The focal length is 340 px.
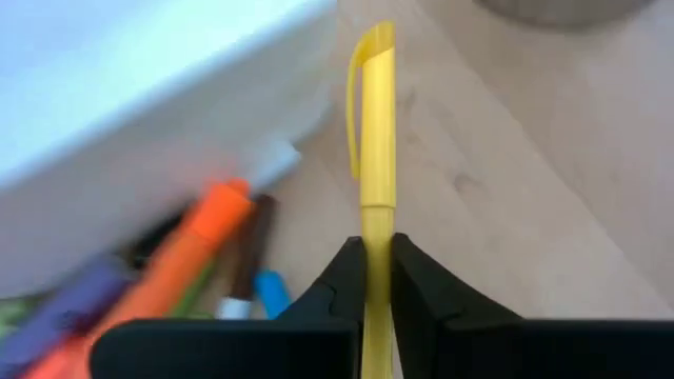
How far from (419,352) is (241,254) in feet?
0.339

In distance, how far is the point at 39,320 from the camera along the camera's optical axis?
13.6 centimetres

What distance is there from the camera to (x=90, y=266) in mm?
141

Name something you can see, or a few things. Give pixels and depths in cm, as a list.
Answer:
- yellow marker (376, 125): 10.2 cm

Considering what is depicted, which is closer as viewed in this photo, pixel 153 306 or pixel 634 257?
pixel 153 306

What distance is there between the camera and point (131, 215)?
0.425ft

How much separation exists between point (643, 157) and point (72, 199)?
0.239 m

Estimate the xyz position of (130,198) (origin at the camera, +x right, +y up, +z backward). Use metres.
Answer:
(-0.074, -0.002, -0.120)

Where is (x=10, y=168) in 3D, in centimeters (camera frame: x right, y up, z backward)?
(-8.2, 0.6, -8.5)

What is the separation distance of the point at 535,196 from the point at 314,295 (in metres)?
0.137

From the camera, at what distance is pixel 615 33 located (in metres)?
0.186

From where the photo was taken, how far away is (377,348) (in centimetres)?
9.3

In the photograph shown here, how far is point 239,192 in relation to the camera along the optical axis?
5.80 inches

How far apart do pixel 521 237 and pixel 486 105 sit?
69mm

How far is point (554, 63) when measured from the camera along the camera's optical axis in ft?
0.598

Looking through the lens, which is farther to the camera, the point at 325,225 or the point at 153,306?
the point at 325,225

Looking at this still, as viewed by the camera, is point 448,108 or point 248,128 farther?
point 448,108

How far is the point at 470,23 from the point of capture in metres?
0.192
